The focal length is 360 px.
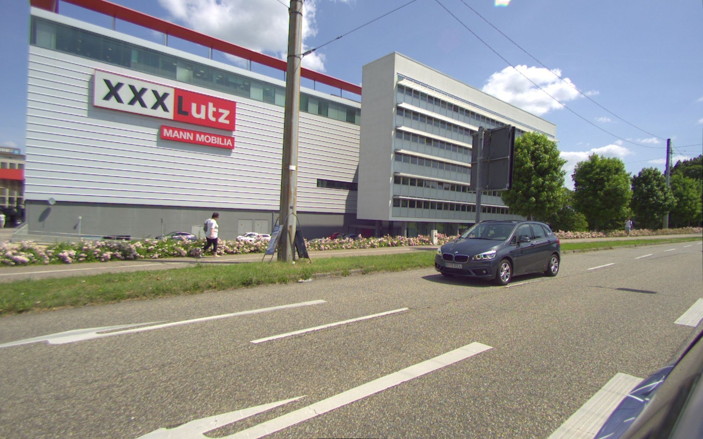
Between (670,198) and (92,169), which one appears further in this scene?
(92,169)

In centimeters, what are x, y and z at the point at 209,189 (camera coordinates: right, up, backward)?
(-2063, 378, -5456)

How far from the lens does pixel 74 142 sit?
4434cm

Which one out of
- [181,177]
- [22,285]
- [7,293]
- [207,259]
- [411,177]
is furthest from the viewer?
[411,177]

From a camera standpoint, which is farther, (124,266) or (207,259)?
(207,259)

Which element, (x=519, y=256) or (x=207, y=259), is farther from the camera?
(x=207, y=259)

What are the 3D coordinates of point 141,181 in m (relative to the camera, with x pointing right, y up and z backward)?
(-27.61, 4.42, -48.91)

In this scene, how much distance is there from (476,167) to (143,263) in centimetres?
1451

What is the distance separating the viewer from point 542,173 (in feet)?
96.0

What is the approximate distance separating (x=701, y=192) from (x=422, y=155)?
36718 millimetres

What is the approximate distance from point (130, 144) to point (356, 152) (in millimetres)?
39189

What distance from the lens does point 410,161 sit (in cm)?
5752

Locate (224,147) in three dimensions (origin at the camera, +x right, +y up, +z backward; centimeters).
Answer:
(-1871, 1003, -5577)

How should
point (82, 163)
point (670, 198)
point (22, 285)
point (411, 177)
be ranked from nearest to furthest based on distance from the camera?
point (22, 285) → point (670, 198) → point (82, 163) → point (411, 177)

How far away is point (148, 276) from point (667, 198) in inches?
2045

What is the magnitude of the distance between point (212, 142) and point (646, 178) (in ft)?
184

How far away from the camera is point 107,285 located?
6769 mm

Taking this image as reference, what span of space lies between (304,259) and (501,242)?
5.32 meters

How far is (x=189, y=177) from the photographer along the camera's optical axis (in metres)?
52.7

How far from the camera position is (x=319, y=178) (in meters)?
67.6

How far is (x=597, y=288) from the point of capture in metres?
8.21

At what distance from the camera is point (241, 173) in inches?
2268

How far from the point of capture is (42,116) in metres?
42.4
